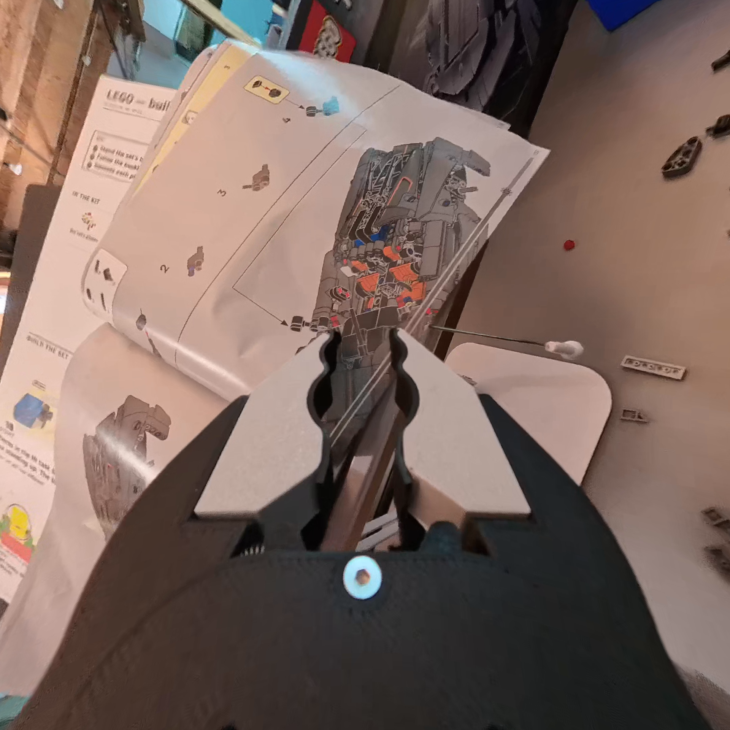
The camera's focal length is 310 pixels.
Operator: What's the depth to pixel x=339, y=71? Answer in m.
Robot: 0.186 m, roughly.
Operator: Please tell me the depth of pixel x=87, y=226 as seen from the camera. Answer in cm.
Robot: The camera is 22.8 cm from pixel x=87, y=226.
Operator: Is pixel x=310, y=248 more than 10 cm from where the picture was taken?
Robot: yep
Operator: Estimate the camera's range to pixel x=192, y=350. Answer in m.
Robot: 0.153 m from the camera.
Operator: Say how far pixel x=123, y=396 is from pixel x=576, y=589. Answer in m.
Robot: I'd say 0.223 m.
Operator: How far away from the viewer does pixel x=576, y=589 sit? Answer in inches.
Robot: About 2.0 in.
